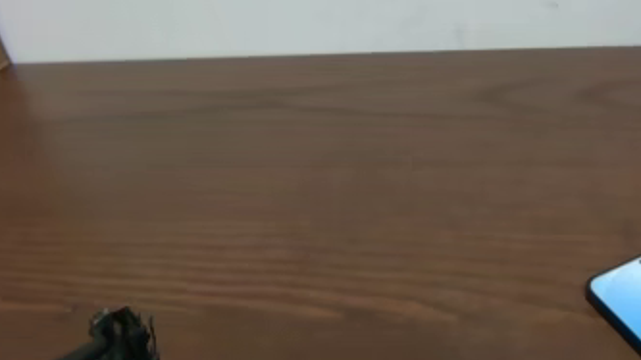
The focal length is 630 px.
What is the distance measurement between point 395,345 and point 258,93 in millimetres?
329

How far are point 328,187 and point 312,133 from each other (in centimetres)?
8.0

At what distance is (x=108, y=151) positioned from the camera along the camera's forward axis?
0.539 m

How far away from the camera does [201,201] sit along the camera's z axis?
0.451 m

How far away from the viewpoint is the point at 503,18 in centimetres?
57.1

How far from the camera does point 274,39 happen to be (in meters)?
0.648

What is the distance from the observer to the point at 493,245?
0.356 meters

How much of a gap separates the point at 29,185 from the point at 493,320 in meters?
0.366

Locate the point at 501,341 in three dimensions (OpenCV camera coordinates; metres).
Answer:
(0.088, 0.079, 0.298)

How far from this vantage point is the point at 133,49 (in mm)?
698

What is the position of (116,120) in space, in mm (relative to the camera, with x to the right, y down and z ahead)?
(-173, -53, 582)

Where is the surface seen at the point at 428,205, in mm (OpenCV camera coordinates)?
(70, 16, 399)

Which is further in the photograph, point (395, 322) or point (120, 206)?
point (120, 206)

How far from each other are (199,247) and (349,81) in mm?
237

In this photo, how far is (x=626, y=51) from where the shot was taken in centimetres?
53.8

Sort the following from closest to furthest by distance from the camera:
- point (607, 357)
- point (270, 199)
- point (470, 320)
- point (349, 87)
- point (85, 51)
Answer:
point (607, 357), point (470, 320), point (270, 199), point (349, 87), point (85, 51)

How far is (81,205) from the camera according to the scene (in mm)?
474

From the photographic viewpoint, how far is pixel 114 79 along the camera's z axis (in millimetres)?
667

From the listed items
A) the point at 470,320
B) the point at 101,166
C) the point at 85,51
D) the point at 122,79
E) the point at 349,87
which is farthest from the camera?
the point at 85,51

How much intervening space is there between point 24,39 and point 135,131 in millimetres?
256

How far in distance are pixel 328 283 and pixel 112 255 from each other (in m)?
0.145

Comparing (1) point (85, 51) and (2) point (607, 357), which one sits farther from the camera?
(1) point (85, 51)
